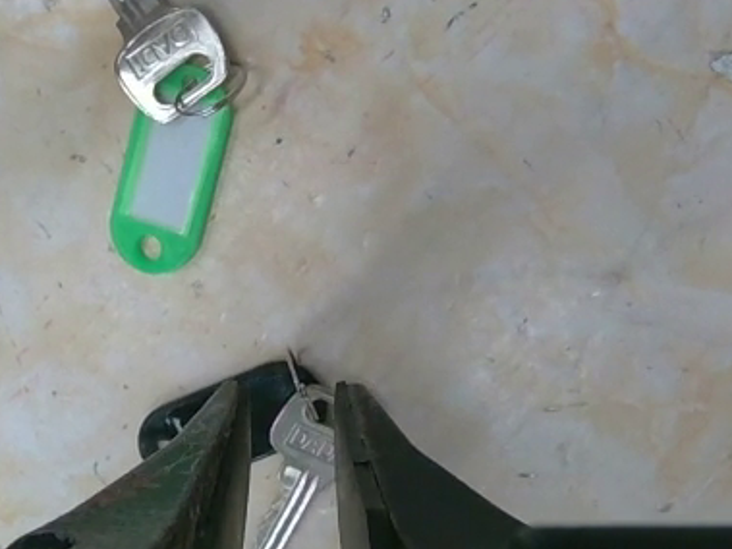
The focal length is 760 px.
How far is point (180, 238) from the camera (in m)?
0.177
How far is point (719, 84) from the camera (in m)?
0.159
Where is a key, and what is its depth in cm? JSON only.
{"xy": [163, 35], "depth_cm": 16.8}
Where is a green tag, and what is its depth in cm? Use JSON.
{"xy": [167, 190], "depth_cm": 17.6}
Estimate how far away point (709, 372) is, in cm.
17.1
